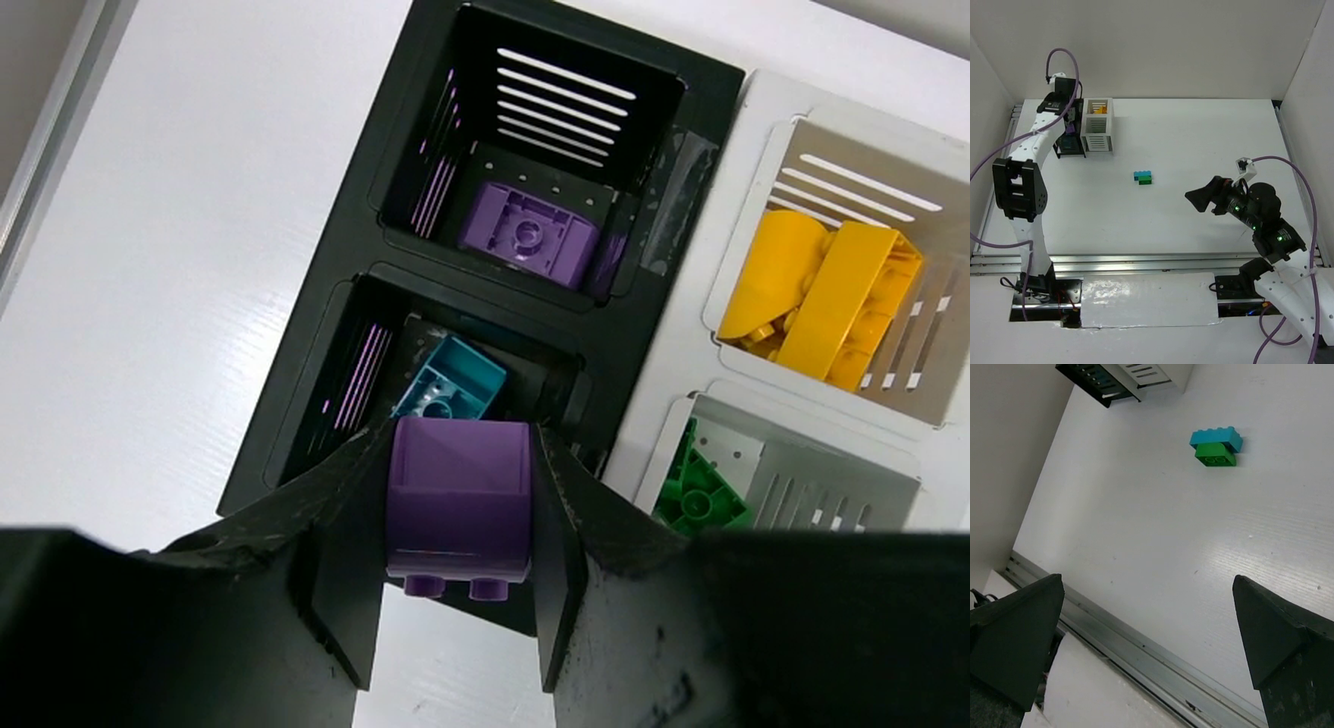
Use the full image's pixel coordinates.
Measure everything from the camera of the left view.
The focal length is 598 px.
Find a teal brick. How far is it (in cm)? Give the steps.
Pixel: (453, 386)
Edge pixels: (417, 371), (483, 414)
Size in the image = sqrt((483 - 417)**2 + (414 - 371)**2) = 79 px
Actual size ~ 3.5 cm
Distance from the camera = focal length * actual size / size in the image = 598 * 3.5 / 79 = 26.5 cm
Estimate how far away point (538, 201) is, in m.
0.263
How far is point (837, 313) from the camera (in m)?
0.208
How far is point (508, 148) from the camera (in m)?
0.284
